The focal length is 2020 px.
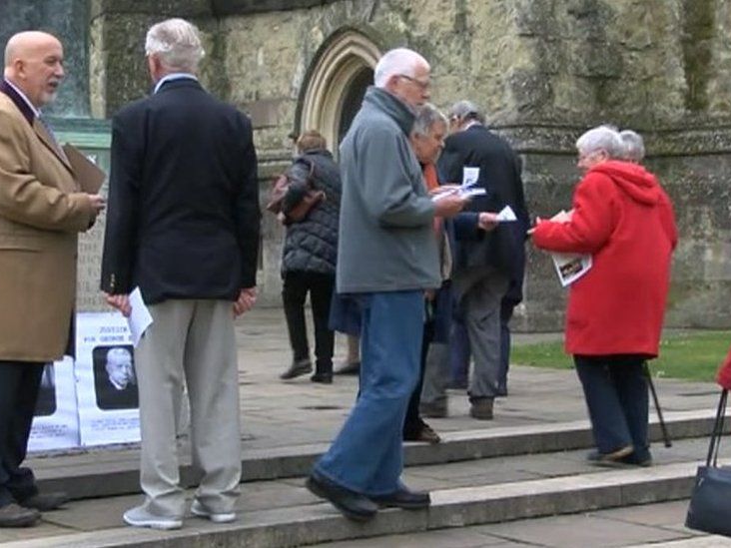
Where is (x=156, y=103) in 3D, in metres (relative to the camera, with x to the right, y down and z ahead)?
(-0.81, -0.66, 7.86)

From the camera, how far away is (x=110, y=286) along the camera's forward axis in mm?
7803

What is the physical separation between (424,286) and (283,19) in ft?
52.4

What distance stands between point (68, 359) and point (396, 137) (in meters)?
2.10

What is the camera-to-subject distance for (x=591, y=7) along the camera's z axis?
20223 millimetres

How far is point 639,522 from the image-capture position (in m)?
8.95

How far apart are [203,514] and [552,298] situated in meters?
11.8

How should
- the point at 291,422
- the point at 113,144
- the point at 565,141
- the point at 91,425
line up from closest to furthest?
the point at 113,144
the point at 91,425
the point at 291,422
the point at 565,141

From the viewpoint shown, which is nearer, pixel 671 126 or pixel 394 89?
pixel 394 89

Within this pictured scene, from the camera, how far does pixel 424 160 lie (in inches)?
390

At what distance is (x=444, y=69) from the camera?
20.8m

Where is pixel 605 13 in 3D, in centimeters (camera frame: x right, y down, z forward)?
(242, -263, 2031)

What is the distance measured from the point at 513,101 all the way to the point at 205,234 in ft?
40.3

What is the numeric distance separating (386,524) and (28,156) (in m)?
2.11

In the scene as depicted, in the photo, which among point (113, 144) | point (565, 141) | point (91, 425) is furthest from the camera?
point (565, 141)

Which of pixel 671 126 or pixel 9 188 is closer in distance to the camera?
pixel 9 188

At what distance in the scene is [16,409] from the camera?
8164mm

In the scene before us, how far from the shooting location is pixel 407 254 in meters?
8.19

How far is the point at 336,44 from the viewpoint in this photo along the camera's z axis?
74.6 feet

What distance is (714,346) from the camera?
1707 centimetres

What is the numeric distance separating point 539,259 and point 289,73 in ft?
17.6

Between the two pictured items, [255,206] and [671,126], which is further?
[671,126]

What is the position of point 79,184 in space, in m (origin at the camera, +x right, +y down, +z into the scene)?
(-1.20, -0.38, 8.48)
